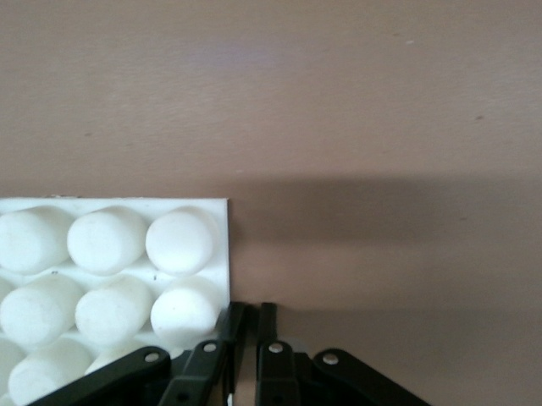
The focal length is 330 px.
Prompt: depth of the white plate near 223,254
Answer in cm.
Response: 14.2

Prompt: How much distance separates the camera from the spot at 3,244? Answer in cm.
Response: 12.7

Prompt: Tell me the distance between the white plate near 223,254 and the spot at 224,170. Answer in cm.
Response: 3.6

Prompt: the depth at the spot at 428,244? Answer in cm.
Response: 14.6

Prompt: Range to the spot at 500,318? Answer in cm.
Response: 15.0

Prompt: Estimate how far from the lens the spot at 19,14 is. Answer in cm.
Response: 13.5

Prompt: From the camera, how far is the spot at 521,236? Answer in cm.
Response: 14.5

